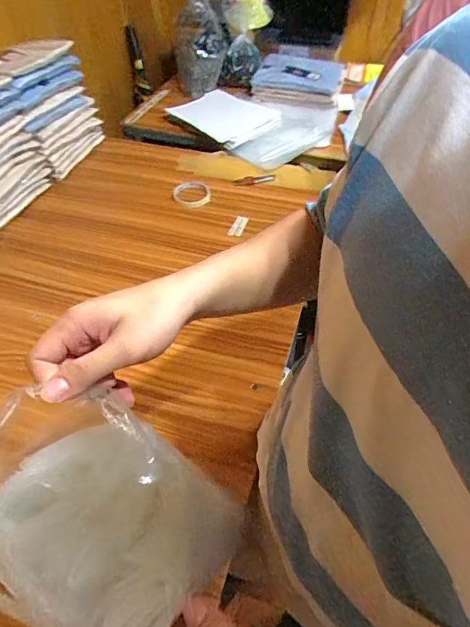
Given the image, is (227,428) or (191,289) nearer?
(191,289)

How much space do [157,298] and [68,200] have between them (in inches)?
29.14

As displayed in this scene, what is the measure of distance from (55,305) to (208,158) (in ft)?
1.806

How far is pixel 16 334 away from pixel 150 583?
54.1cm

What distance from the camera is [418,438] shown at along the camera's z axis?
233 mm

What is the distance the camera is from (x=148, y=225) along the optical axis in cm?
87.3

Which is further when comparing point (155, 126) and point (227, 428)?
point (155, 126)

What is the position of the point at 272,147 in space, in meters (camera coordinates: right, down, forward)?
(0.096, -0.428, 1.014)

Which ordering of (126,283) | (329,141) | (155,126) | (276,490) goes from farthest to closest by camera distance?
(155,126) → (329,141) → (126,283) → (276,490)

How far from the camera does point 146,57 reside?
1494 millimetres

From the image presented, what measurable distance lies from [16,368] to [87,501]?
0.429 m

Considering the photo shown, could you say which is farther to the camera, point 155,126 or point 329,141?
point 155,126

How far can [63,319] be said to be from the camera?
0.310 meters

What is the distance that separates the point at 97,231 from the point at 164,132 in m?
0.454

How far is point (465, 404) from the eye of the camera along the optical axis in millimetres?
207

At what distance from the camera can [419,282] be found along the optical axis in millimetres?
225

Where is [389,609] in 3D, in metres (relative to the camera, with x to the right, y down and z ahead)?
(0.111, 0.210, 0.306)

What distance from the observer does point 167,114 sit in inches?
46.01

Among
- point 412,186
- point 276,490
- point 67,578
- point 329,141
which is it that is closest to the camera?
point 412,186

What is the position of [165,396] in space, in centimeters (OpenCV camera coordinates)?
(-10.4, 12.2, 62.9)

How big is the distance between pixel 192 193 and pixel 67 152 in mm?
336

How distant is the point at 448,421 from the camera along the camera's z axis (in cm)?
21.3

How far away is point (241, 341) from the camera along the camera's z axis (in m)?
0.677
